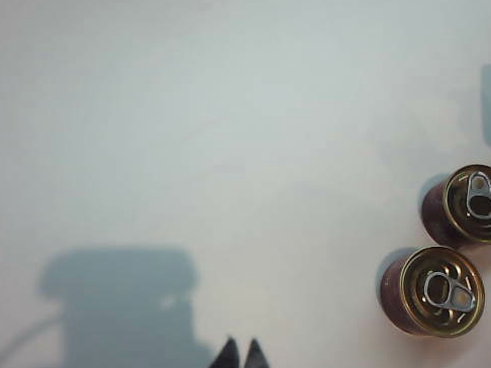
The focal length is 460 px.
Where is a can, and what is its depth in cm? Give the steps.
Pixel: (431, 291)
Opposite edges: (380, 291), (483, 291)
Size in pixels = 483 - 380 = 103 px
True size ≈ 6.2 cm
Distance from the camera = focal length × true size / size in pixels = 460 × 6.2 / 103 = 27.7 cm
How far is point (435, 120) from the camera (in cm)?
35.8
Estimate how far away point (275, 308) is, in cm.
29.5
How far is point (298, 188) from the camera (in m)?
0.322
